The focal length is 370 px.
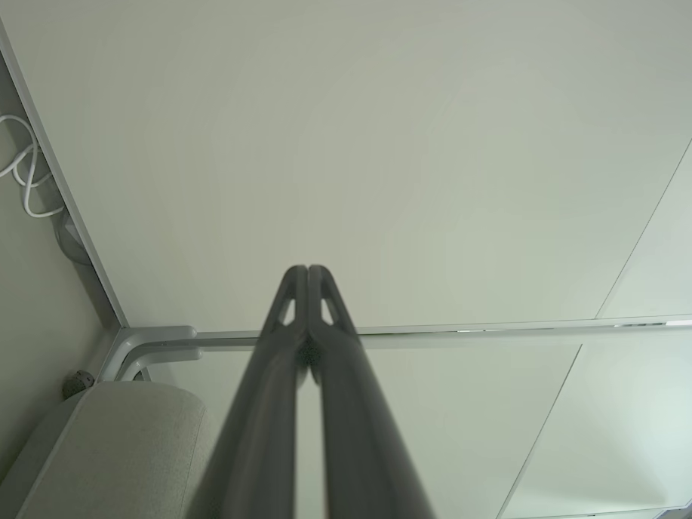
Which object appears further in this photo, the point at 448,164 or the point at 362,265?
the point at 362,265

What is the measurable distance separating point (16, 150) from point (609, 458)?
1.912 meters

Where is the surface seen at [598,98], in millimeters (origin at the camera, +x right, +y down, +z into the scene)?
(430, -274, 638)

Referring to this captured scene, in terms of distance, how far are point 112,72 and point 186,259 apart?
0.371 metres

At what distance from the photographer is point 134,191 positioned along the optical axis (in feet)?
2.174

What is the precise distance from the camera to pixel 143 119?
0.591 meters

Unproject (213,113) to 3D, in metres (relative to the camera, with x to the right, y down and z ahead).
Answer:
(-0.222, -0.246, 0.596)

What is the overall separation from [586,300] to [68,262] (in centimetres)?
119.5

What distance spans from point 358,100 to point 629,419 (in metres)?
1.300

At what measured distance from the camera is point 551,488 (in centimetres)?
144.1

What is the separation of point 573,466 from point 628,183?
3.649ft

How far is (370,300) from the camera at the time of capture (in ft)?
2.844

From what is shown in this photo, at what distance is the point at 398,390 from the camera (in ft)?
3.443

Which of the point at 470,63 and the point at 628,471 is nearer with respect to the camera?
the point at 470,63

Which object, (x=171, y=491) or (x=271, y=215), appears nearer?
(x=171, y=491)

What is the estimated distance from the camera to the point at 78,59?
52.8 centimetres

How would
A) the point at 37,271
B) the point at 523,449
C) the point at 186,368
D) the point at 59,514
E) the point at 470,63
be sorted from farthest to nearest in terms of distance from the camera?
the point at 523,449
the point at 186,368
the point at 37,271
the point at 470,63
the point at 59,514

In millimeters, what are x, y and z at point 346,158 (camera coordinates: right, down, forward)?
(0, -184, 663)

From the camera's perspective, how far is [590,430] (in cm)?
122.4

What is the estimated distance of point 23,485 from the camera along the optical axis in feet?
1.611

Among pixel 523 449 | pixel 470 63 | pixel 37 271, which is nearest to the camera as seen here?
pixel 470 63

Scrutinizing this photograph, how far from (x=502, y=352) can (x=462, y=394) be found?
0.186m

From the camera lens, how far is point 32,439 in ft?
1.853
